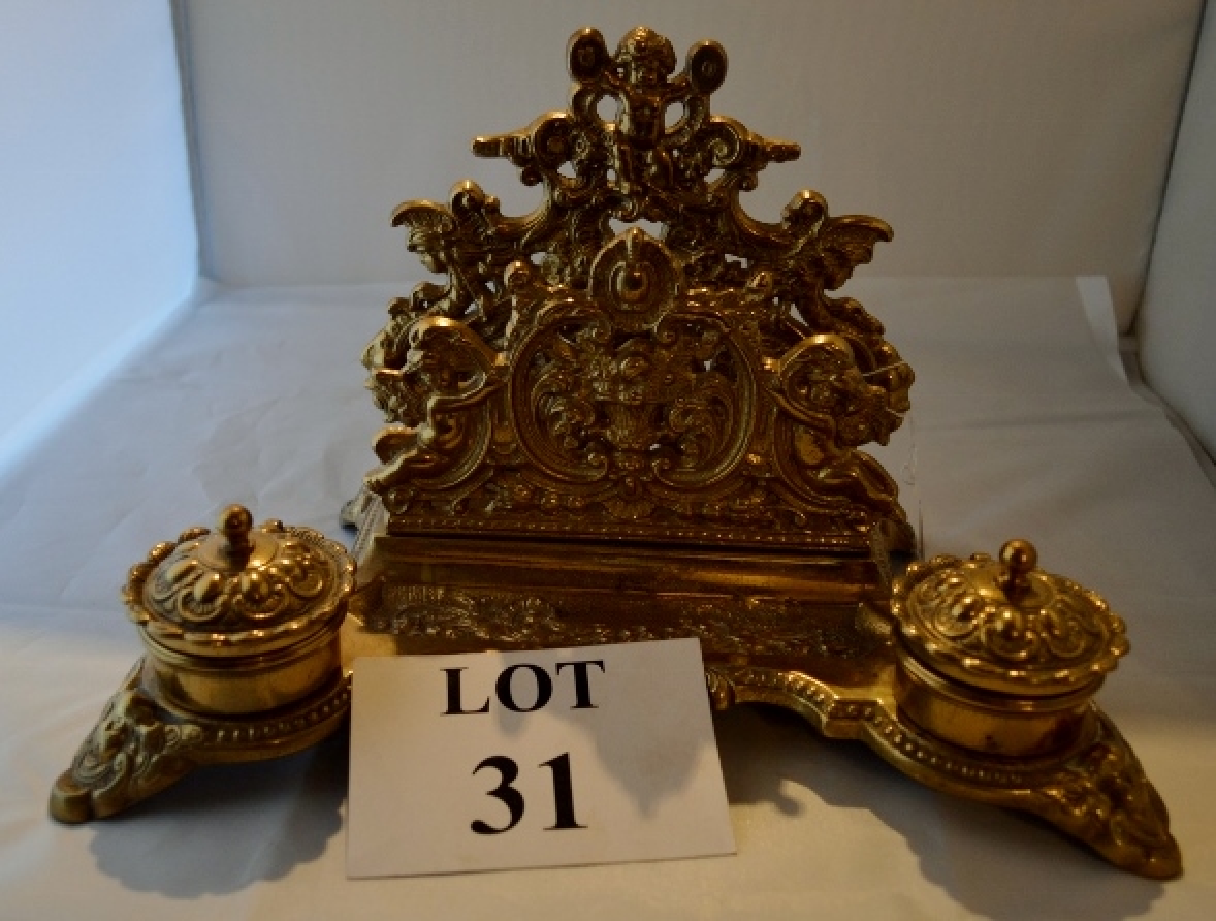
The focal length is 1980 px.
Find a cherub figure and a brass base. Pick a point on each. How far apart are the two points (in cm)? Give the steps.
Cherub figure: pixel (444, 405), depth ~ 58.0 cm
Brass base: pixel (771, 663), depth ~ 57.6 cm
Offset in the image plane ~ 12.1 cm
Depth offset = 58.0 - 57.6 = 0.4 cm
Total distance = sqrt(offset in the image plane**2 + depth offset**2) = sqrt(12.1**2 + 0.4**2) = 12.1 cm
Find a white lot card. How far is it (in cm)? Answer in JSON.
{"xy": [533, 760], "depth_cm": 54.8}
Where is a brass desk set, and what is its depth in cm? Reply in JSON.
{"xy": [638, 490], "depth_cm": 59.3}
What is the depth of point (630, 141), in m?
0.582
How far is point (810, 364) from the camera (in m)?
0.570
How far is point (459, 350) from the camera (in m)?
0.575
